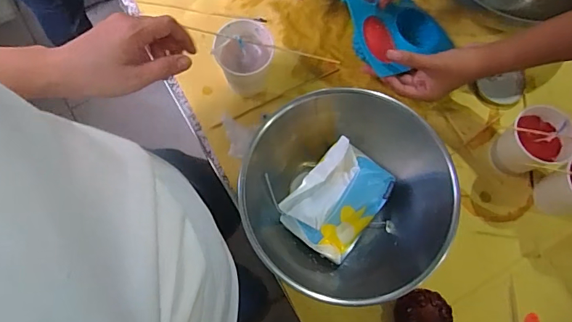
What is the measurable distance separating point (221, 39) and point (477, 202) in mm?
381

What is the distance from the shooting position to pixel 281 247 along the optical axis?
1.697ft

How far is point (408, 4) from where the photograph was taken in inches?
23.78

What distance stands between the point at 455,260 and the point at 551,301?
0.12 meters

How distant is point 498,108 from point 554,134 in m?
0.11

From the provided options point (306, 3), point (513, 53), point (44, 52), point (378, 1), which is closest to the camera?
point (44, 52)

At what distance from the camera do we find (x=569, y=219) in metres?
0.56

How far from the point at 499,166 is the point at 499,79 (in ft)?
0.43

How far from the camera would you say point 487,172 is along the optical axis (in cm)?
56.6

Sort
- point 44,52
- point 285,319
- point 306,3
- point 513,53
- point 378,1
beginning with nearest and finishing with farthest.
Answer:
1. point 44,52
2. point 513,53
3. point 378,1
4. point 306,3
5. point 285,319

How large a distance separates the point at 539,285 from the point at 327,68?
38.3cm

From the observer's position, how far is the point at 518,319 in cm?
51.9

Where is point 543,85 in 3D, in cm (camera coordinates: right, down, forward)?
(36.0, -10.6, 60.5)

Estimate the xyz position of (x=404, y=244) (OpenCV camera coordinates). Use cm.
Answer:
(14.3, 10.1, 52.5)

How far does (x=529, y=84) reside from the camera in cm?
60.5

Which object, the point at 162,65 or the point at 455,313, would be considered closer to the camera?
the point at 162,65

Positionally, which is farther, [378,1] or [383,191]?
[378,1]

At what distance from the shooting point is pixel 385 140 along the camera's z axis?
535 millimetres

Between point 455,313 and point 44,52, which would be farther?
point 455,313

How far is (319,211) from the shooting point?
0.49 meters

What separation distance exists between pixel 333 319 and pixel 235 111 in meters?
0.29

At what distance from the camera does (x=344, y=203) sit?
485mm

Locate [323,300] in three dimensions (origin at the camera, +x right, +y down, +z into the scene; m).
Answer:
(0.037, 0.138, 0.430)
